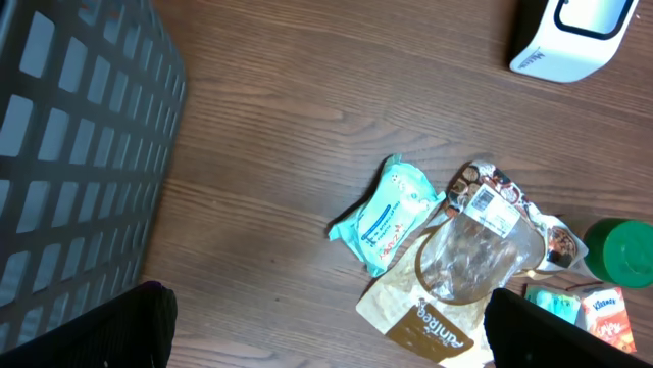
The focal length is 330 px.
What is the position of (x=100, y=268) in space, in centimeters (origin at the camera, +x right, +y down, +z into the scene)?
(-17.0, 6.2, 24.6)

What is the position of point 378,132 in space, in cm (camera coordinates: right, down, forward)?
(5.9, -6.1, 38.9)

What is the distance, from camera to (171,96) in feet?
1.043

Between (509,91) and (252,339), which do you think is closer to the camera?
(252,339)

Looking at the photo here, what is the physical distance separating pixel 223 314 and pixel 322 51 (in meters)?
0.322

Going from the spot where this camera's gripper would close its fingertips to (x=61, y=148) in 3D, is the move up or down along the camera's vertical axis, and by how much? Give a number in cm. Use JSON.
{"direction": "up", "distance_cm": 5.2}

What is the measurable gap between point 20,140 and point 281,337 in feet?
1.033

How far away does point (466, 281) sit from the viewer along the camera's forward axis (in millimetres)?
354

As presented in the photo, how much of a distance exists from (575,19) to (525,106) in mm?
99

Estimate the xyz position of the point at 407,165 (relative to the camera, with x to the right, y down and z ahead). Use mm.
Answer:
(88, -22, 368)

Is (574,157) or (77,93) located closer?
(77,93)

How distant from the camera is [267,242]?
1.239 ft

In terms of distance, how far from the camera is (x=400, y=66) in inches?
15.47

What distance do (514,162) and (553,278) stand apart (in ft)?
0.488

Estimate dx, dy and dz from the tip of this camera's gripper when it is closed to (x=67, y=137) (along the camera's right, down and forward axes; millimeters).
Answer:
(-134, -58, 75)

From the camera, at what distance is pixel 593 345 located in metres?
0.063

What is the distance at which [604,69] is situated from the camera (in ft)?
1.342

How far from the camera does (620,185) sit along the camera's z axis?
40.6 cm

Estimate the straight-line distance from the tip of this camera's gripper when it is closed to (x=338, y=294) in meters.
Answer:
0.300

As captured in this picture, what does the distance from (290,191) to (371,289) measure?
0.476 feet

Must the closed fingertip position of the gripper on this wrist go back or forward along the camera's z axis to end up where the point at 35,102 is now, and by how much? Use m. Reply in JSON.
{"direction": "forward", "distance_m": 0.046}

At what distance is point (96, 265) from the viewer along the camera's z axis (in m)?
0.238

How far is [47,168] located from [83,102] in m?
0.040

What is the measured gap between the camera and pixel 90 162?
0.649 ft

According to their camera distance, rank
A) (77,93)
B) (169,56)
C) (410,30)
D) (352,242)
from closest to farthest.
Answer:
(77,93) → (169,56) → (352,242) → (410,30)

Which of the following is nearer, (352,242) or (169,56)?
(169,56)

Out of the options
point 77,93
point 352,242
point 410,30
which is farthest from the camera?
point 410,30
